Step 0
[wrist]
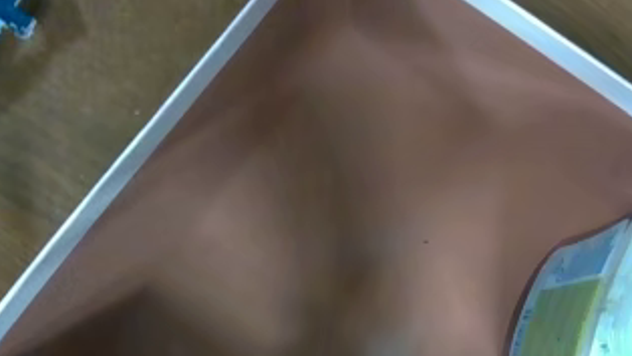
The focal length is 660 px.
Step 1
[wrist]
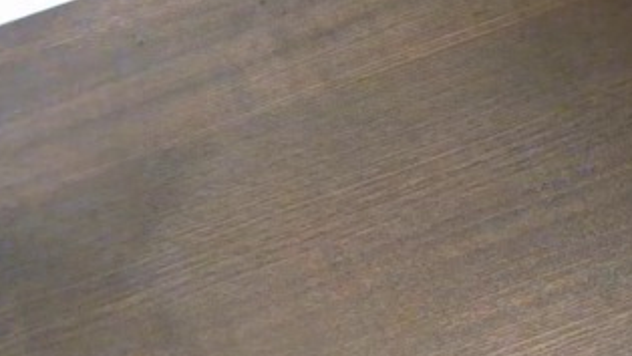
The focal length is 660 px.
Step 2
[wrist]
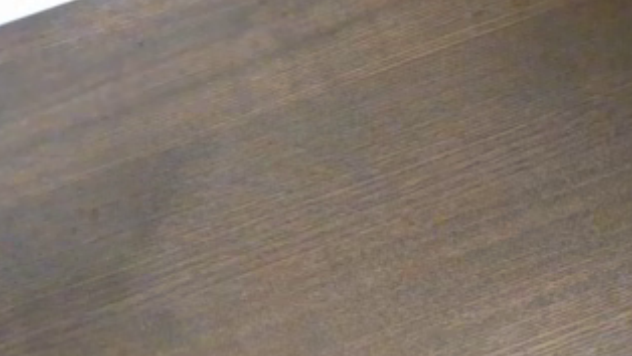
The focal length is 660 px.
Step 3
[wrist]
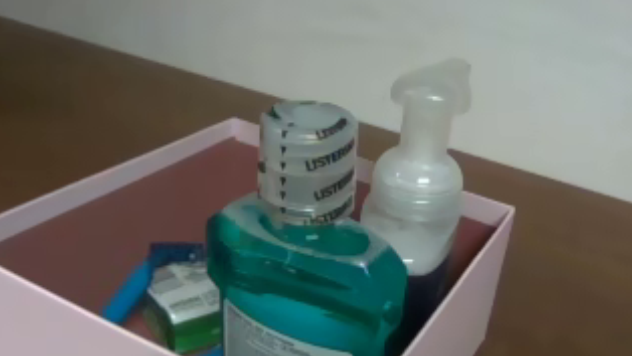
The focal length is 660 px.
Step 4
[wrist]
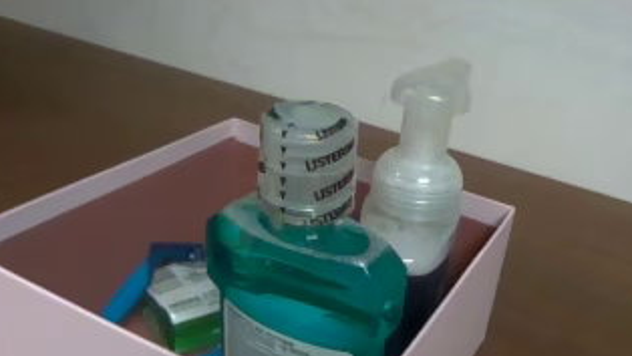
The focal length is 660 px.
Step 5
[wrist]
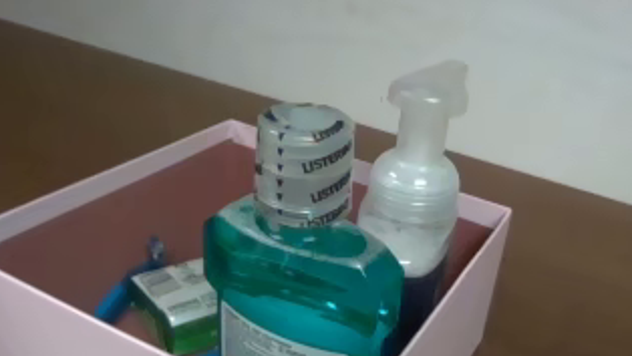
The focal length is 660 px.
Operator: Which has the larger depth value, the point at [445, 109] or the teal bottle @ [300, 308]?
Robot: The point at [445, 109].
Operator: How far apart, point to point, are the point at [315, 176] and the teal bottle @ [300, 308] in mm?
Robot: 50 mm.
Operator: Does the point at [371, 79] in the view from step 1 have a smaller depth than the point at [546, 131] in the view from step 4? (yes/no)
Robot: Yes.
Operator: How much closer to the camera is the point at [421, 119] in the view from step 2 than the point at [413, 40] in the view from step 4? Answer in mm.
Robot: 212 mm.
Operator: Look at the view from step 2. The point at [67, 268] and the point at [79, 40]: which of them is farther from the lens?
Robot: The point at [79, 40].
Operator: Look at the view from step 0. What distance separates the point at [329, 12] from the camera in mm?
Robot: 265 mm.
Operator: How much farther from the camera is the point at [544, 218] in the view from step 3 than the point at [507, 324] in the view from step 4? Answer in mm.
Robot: 132 mm.
